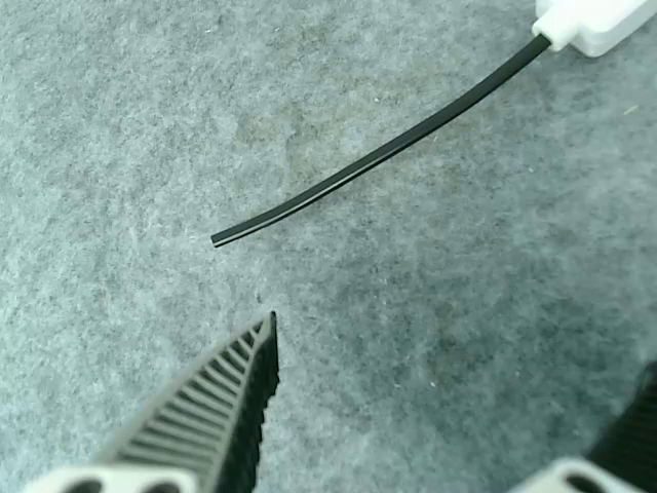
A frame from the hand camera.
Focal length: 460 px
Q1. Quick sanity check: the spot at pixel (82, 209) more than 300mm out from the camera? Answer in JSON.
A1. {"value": false}

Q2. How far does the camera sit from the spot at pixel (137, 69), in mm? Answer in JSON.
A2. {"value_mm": 225}

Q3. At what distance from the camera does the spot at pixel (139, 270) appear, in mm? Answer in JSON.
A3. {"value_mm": 194}

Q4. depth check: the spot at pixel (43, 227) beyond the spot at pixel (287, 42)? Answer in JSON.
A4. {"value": true}

